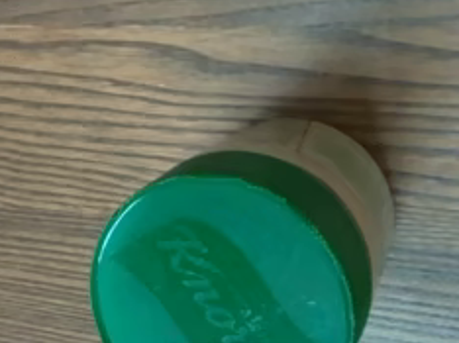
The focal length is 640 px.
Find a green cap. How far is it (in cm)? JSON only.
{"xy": [234, 283], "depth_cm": 14.3}
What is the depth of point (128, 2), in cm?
22.6
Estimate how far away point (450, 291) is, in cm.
21.8
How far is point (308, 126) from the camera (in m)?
0.206
